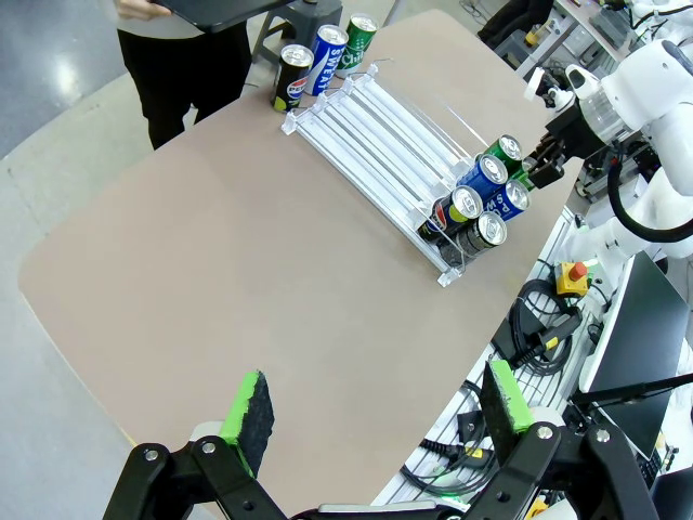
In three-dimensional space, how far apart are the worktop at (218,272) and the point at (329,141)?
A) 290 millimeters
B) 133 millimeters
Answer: A)
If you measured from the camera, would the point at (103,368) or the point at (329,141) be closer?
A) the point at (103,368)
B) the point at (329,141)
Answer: A)
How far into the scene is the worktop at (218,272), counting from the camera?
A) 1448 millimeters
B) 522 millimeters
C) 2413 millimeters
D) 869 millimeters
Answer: B)
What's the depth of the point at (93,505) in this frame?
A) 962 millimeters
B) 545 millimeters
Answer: A)
